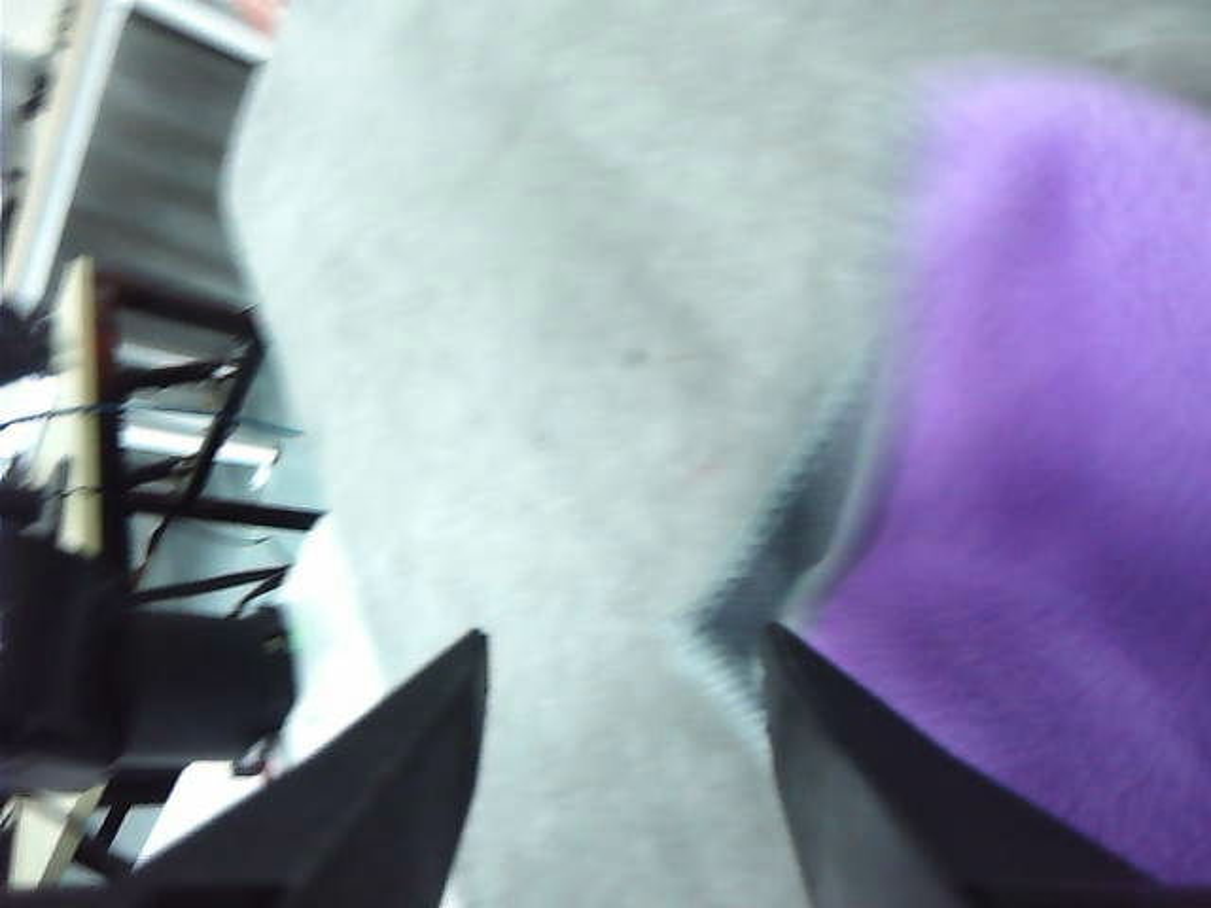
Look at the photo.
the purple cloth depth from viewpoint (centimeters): 13.8
